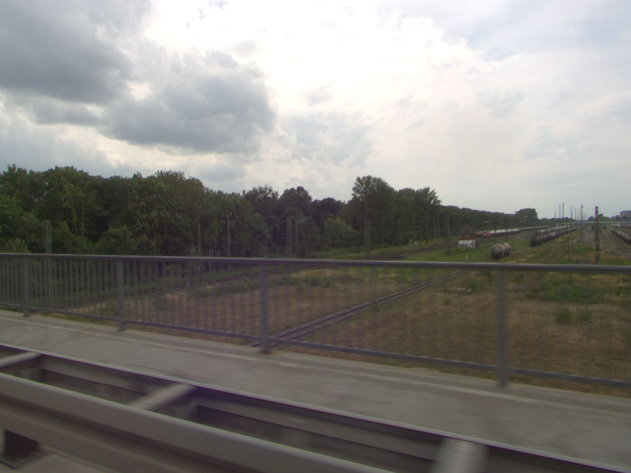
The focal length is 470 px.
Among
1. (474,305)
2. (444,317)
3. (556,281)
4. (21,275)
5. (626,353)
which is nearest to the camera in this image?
(21,275)

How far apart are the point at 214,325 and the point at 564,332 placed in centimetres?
3293

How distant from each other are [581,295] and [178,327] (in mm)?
49467

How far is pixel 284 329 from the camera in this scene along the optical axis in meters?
47.1

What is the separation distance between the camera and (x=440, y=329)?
1838 inches

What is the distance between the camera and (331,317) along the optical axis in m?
54.9

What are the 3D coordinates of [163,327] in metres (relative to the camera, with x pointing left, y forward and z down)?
(15.65, 47.39, 8.98)

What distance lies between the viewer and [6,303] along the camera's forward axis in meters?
7.51

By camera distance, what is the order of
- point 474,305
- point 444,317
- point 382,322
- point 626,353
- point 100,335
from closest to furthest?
point 626,353 → point 100,335 → point 382,322 → point 444,317 → point 474,305

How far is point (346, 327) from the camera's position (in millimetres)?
46837

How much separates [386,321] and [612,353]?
18.9 m

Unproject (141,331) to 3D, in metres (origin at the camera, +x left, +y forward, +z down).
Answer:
(17.08, 45.02, 8.95)

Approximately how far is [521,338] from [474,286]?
98.6ft

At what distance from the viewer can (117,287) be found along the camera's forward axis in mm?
6114

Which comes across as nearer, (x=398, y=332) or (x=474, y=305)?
(x=398, y=332)

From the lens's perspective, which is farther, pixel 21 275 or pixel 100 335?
pixel 100 335

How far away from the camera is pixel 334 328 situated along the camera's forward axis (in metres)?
47.0

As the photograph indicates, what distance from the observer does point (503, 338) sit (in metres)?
43.1

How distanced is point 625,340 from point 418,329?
53.2 ft

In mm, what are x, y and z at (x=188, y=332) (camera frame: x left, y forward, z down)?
(12378, 44854, 8915)

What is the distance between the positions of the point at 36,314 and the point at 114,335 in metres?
39.0

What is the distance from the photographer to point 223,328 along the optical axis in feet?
153

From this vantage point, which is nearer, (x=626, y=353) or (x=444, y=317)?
(x=626, y=353)
